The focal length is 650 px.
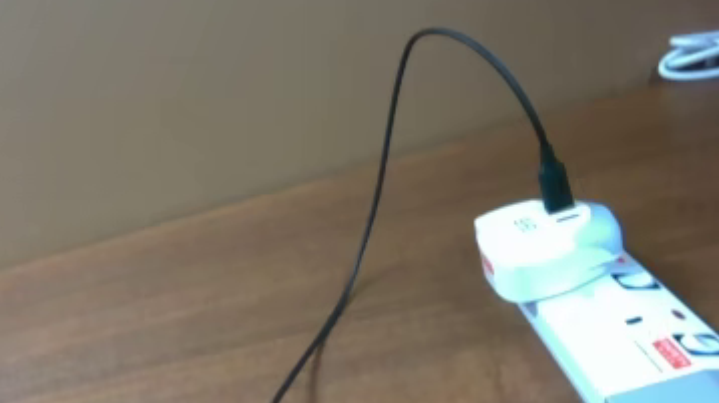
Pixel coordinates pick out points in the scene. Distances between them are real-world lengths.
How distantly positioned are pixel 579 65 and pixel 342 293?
1.066 ft

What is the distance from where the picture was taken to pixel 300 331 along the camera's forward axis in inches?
16.66

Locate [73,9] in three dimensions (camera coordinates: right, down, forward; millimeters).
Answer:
(-250, -169, 539)

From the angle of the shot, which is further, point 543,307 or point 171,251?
point 171,251

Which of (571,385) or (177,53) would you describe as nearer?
(571,385)

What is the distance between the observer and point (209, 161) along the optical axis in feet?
2.013

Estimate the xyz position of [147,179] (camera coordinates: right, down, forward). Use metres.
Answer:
(-0.207, -0.022, 0.614)

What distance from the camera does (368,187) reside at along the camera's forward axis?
1.902 feet

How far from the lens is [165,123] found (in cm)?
59.3

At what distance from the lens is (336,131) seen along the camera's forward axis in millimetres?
617

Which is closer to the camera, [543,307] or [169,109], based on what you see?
[543,307]

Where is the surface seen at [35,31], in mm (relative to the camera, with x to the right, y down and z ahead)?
(-287, -152, 542)

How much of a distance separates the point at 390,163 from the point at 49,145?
324 mm

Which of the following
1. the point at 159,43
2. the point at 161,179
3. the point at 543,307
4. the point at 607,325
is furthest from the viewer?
the point at 161,179

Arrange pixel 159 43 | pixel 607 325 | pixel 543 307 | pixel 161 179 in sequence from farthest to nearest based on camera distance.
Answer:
pixel 161 179 > pixel 159 43 > pixel 543 307 > pixel 607 325

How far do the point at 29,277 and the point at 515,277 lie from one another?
476mm

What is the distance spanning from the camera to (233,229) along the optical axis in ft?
1.891

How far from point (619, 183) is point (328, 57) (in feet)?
0.852

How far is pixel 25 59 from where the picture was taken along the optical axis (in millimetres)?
551

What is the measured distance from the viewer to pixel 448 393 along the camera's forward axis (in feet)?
1.142

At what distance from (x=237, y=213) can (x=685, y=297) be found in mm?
370

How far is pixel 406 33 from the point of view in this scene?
0.585m

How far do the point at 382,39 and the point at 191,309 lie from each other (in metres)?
0.289
